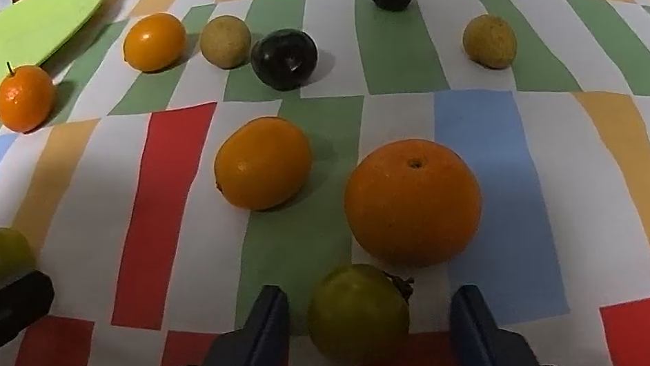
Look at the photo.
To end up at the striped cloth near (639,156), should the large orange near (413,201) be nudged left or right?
right
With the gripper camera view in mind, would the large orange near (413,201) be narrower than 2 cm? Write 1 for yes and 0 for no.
0
